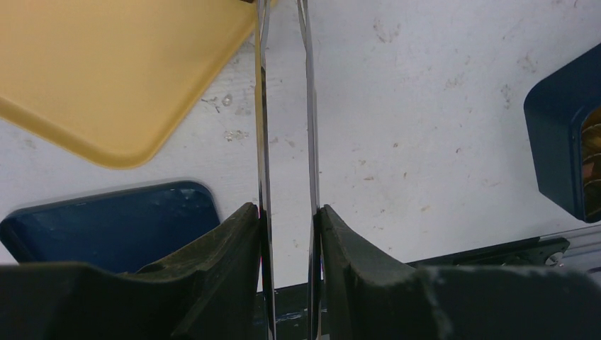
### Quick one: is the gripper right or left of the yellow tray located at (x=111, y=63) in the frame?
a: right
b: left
a

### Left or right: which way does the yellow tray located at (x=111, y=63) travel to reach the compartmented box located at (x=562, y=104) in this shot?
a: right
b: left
a

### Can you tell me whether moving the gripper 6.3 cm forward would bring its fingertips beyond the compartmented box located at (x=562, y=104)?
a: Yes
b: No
b

